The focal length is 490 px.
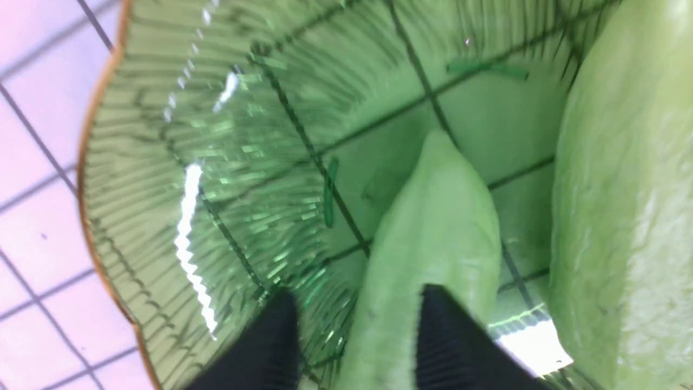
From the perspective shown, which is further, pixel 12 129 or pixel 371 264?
pixel 12 129

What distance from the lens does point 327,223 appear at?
185 millimetres

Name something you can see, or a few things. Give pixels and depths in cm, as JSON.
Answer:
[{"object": "white table", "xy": [32, 217], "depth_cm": 20.2}]

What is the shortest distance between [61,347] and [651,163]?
0.240 metres

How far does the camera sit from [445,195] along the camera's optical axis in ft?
0.498

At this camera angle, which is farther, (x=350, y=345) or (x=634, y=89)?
(x=350, y=345)

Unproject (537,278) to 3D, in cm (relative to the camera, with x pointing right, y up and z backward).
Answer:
(7.2, -2.9, -18.6)

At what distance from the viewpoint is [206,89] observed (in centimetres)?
17.4

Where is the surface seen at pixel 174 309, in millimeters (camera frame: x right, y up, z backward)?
(-66, -41, -186)

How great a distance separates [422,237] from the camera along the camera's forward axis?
0.500ft

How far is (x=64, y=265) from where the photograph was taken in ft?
0.680

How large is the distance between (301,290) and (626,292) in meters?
0.113

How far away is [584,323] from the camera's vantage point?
0.509 ft

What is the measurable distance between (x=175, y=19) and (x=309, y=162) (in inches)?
2.52

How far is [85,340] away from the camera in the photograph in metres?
0.218

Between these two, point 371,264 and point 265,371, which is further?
point 371,264

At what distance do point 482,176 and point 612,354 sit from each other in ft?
0.227

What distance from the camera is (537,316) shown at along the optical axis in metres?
0.191
